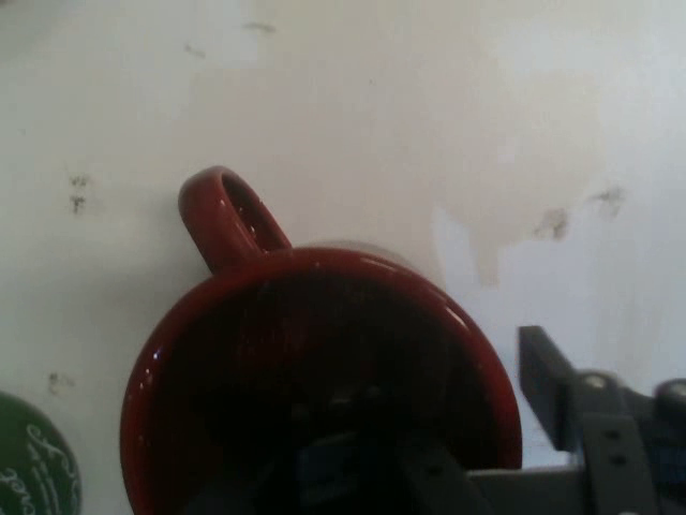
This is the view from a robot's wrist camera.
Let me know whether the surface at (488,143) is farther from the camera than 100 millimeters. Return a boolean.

true

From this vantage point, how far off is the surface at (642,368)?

241 millimeters

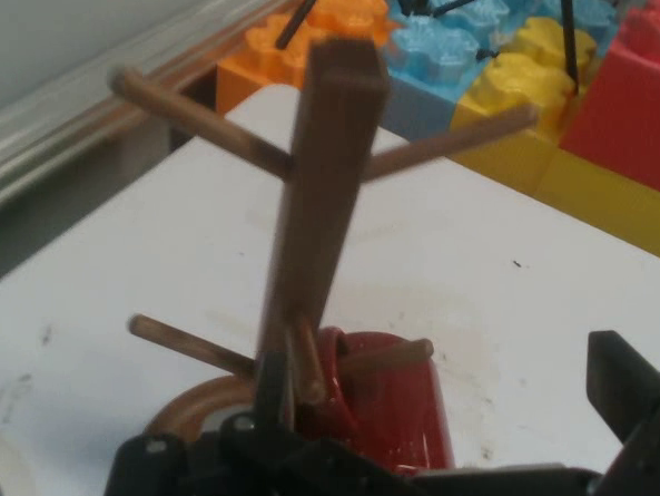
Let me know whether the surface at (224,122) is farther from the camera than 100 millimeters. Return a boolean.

true

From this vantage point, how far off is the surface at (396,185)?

654 millimeters

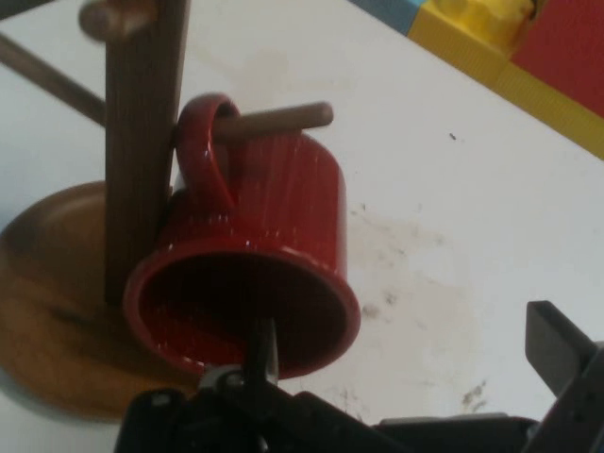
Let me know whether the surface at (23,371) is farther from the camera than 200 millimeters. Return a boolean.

true

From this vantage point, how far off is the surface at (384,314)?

372 millimeters

